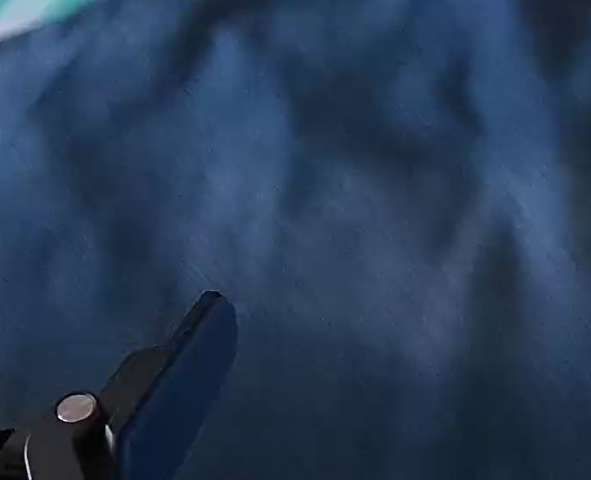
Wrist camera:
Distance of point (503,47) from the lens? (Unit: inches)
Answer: It's about 7.0 inches away.
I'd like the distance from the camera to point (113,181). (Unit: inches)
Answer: Roughly 8.0 inches from the viewpoint.
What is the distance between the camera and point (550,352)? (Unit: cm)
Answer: The camera is 13.6 centimetres from point (550,352).
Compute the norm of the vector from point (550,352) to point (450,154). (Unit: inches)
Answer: 2.9 inches or so.
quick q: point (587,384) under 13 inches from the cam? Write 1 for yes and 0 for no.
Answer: 1
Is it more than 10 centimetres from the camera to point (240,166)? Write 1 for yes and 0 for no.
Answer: 1
